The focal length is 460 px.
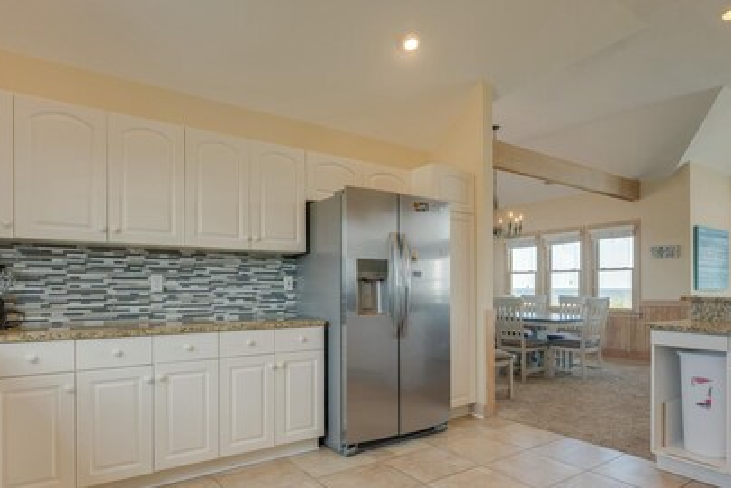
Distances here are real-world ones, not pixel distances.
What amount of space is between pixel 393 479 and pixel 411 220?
5.83 ft

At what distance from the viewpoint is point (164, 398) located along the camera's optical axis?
2.69 metres

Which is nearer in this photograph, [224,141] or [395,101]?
[224,141]

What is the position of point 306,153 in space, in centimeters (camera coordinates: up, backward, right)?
(64, -360, -40)

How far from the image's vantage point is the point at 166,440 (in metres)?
2.67

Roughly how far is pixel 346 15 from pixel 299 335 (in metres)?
2.13

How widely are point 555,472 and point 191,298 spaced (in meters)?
2.70

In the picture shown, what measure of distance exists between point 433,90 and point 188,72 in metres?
1.84

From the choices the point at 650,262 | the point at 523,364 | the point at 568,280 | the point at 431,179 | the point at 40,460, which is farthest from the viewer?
the point at 568,280

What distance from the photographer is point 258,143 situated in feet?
11.2

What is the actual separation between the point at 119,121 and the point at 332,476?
246cm

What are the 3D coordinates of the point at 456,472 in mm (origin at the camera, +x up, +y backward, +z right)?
(-1419, -2664, 571)

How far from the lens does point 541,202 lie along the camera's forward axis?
845 centimetres

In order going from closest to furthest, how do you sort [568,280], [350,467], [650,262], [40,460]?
[40,460] < [350,467] < [650,262] < [568,280]

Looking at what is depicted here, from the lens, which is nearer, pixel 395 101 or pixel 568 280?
pixel 395 101

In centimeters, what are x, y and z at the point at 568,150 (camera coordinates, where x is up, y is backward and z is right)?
(123, -610, 275)

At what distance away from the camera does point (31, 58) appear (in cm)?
314

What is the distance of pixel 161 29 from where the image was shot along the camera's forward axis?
3154mm

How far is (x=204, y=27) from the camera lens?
3.19 metres

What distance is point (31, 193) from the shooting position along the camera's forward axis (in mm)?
2775

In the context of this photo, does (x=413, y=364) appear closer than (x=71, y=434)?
No

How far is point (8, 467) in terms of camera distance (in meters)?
2.32

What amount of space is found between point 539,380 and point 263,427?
3.67m
